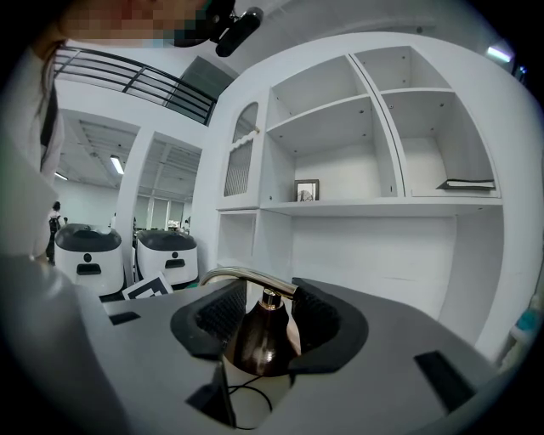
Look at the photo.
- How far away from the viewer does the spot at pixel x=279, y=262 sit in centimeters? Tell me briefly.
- 53 centimeters from the camera.
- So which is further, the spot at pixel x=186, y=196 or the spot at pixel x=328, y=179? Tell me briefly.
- The spot at pixel x=186, y=196 lies farther out.
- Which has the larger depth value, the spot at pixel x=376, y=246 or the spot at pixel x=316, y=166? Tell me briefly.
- The more distant is the spot at pixel x=316, y=166.
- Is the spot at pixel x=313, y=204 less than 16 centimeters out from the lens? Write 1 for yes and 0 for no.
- 0
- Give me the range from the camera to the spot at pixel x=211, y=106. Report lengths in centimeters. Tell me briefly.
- The spot at pixel x=211, y=106 sits about 202 centimeters away.
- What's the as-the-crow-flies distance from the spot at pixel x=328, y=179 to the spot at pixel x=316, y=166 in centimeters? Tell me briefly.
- 9 centimeters or so.
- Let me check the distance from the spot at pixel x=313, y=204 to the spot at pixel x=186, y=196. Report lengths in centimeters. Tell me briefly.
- About 541 centimeters, straight-line.
